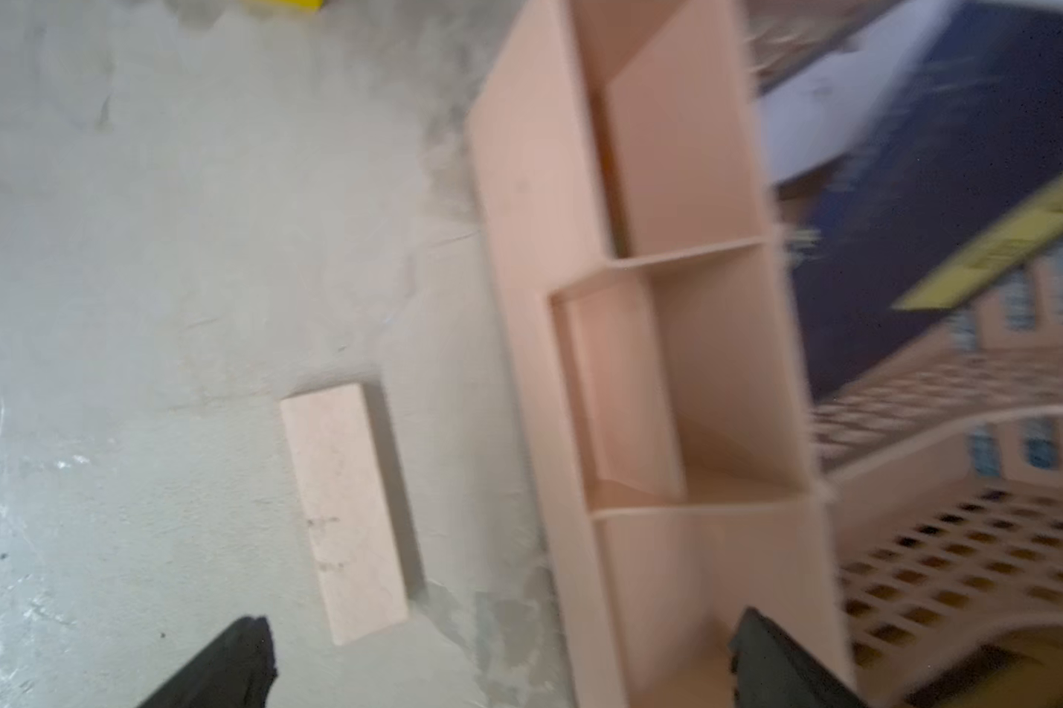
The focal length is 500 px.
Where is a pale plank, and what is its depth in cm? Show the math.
Location: (347, 523)
Edges: (320, 391), (371, 632)
Span in the image = sqrt((371 - 320)^2 + (632 - 391)^2) = 246 px
True span: about 8.8 cm
Depth = focal length * true span / span in the image = 500 * 8.8 / 246 = 17.9 cm
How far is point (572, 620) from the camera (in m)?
0.220
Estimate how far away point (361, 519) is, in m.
0.192
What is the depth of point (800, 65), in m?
0.211
